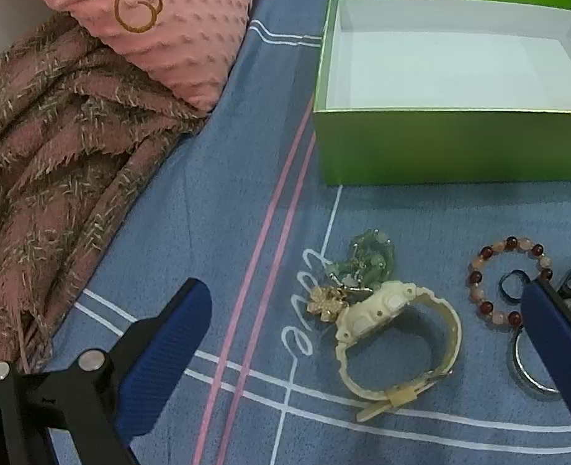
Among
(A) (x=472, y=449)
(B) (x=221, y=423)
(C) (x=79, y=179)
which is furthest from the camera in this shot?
(C) (x=79, y=179)

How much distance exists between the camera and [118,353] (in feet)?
0.270

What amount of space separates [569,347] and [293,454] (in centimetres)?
16.2

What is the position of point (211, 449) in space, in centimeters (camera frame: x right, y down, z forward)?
(-4.8, 12.6, 19.5)

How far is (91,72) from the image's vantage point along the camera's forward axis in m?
0.271

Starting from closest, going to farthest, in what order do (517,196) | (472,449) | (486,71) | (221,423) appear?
(472,449), (221,423), (517,196), (486,71)

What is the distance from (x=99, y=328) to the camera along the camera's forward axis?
0.246 metres

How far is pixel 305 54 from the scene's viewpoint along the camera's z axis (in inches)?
13.55

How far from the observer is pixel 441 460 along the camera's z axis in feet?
0.547

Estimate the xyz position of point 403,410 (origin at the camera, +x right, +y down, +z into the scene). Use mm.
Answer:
(59, 99, 186)

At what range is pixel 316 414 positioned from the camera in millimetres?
195

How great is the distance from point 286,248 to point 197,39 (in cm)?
19.0

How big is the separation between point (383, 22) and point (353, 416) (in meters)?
0.348

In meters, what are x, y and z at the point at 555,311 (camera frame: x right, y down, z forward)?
(0.068, 0.024, 0.080)

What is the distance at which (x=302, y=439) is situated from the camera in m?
0.189

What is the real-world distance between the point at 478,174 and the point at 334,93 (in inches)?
5.54

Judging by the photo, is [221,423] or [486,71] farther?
[486,71]

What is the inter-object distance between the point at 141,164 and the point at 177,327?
216 mm

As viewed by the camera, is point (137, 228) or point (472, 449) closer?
point (472, 449)

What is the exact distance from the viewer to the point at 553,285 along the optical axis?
0.194 metres

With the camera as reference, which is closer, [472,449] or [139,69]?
[472,449]

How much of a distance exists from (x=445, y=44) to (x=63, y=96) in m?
0.351

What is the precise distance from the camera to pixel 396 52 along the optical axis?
320 millimetres
